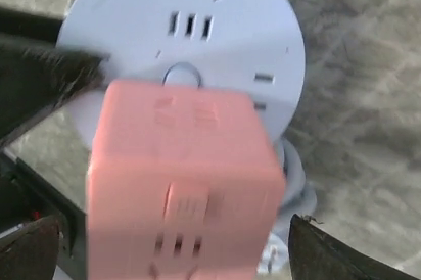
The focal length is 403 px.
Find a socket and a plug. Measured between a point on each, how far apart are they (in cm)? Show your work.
Socket: at (188, 15), depth ~ 15.1 cm
Plug: at (178, 204), depth ~ 11.6 cm
Offset across the image ~ 6.9 cm
Depth offset = 15.1 - 11.6 = 3.5 cm
Distance = sqrt(offset across the image**2 + depth offset**2) = sqrt(6.9**2 + 3.5**2) = 7.7 cm
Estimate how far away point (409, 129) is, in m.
0.182
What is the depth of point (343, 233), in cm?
22.7
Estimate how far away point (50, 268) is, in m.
0.142
